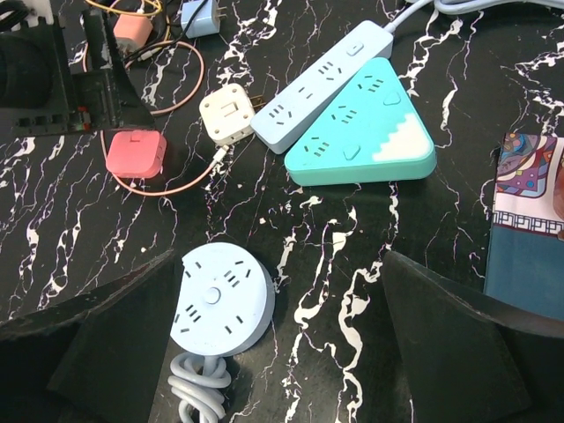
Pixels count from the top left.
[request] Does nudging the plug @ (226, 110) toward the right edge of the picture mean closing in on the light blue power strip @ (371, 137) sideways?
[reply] yes
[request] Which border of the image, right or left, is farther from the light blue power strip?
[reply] left
